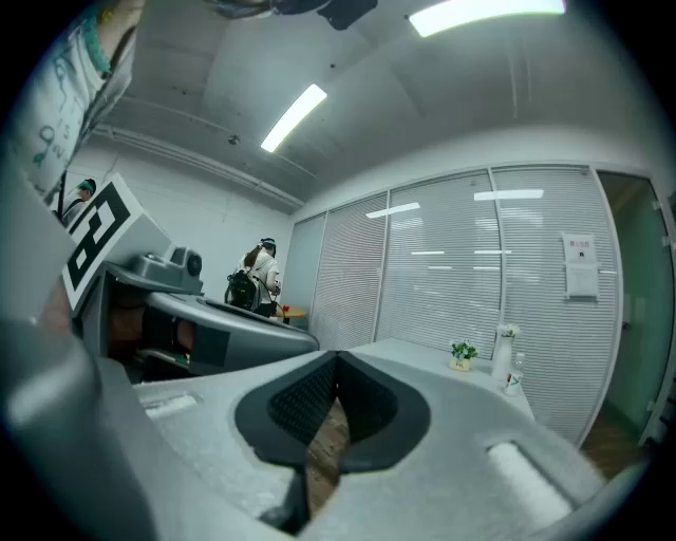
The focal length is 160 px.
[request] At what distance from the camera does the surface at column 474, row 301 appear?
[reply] 1.060 m, roughly.
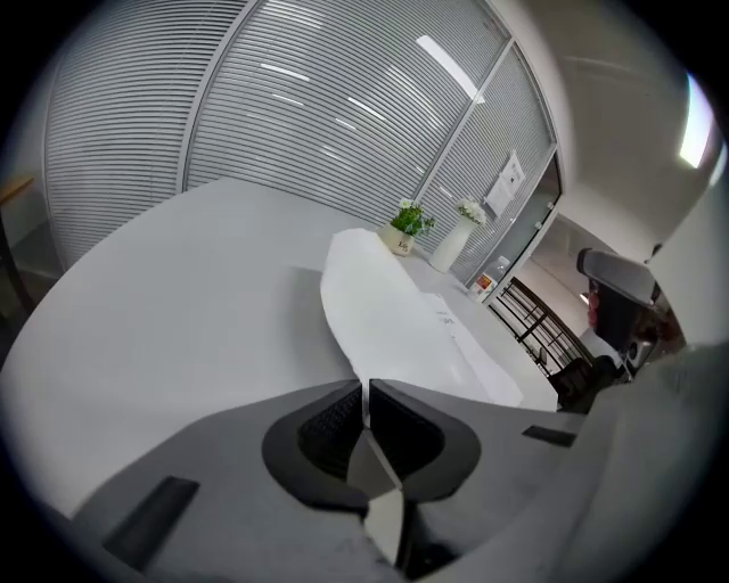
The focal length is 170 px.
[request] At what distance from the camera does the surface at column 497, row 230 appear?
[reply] 1.343 m, roughly.
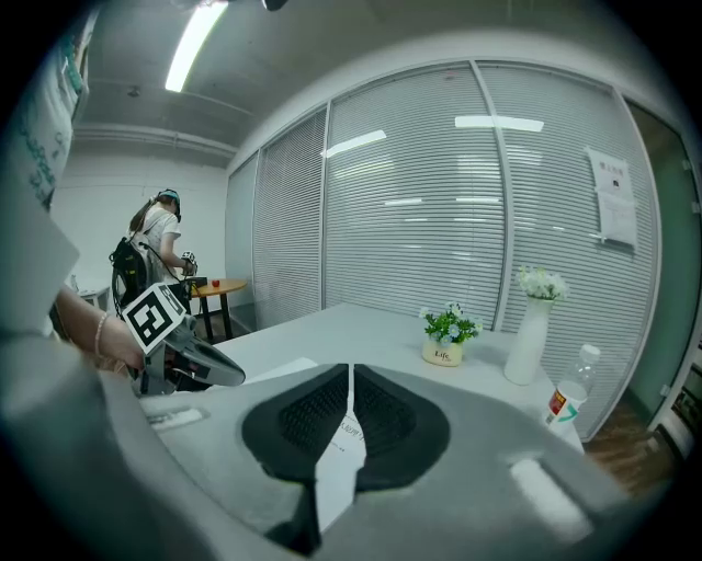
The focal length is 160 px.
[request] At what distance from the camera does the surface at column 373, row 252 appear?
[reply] 0.996 m, roughly.
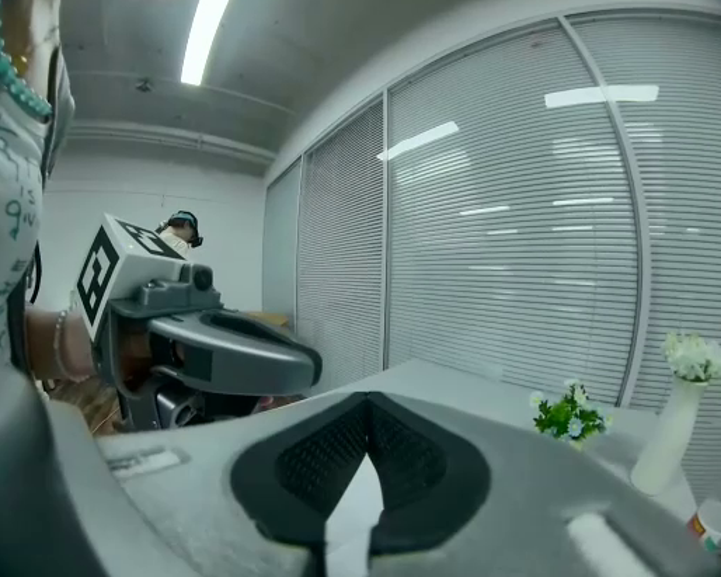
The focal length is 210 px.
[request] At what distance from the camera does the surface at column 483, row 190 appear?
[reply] 0.779 m, roughly.
